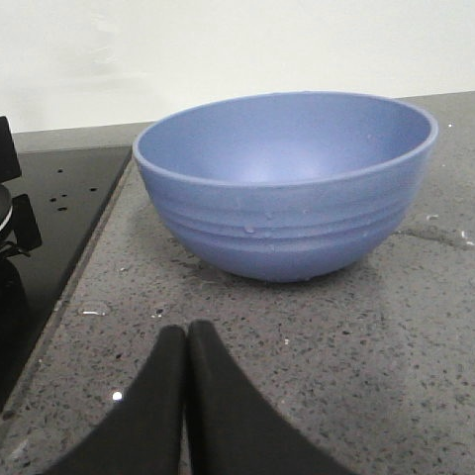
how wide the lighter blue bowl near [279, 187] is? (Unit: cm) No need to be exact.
12 cm
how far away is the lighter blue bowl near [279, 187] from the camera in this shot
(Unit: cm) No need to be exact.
19 cm
